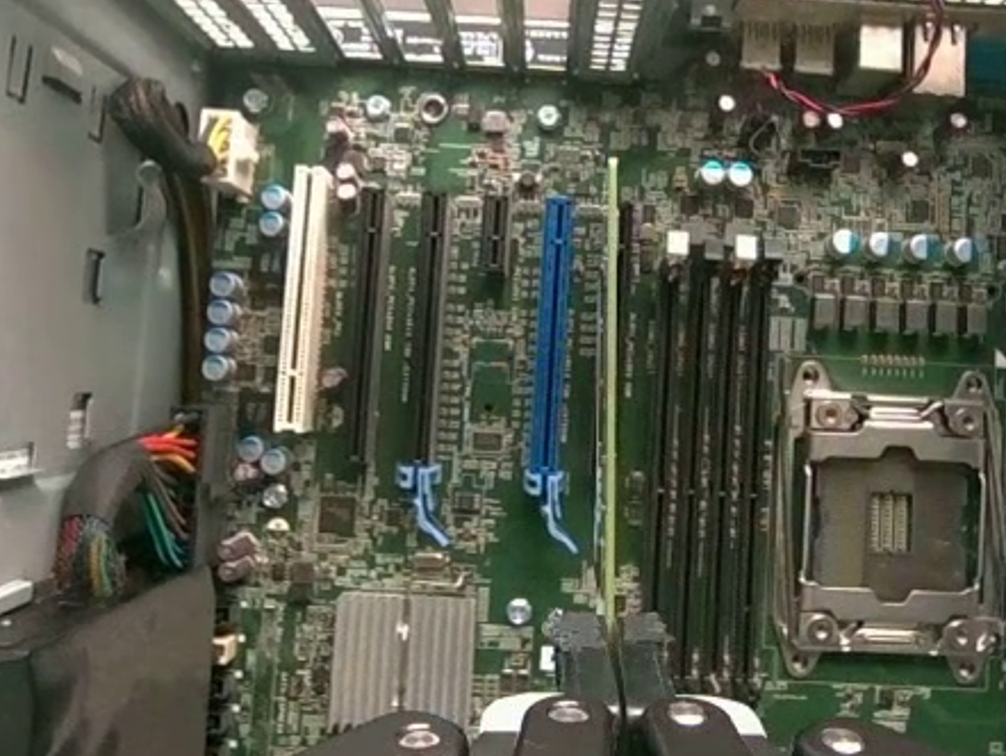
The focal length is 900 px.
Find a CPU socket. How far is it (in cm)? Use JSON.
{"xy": [893, 502], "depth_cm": 29.9}
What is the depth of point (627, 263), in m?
0.297
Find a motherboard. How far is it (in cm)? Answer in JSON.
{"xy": [690, 351], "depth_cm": 30.3}
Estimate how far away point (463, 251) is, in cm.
30.5
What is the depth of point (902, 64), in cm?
28.8
